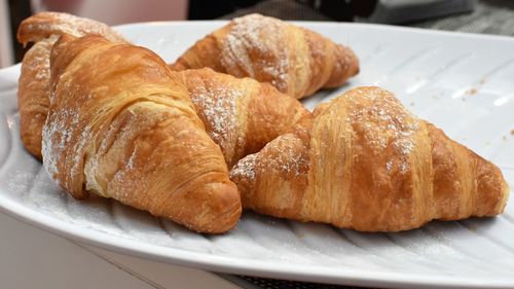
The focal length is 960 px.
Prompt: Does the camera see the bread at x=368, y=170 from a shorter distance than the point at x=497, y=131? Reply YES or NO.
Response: YES

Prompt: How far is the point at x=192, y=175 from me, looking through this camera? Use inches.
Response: 18.3in

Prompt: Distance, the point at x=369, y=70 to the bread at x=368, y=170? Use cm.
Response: 23.1cm

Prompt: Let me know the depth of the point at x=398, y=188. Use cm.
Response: 47.5cm

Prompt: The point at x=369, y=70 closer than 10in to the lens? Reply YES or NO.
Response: NO

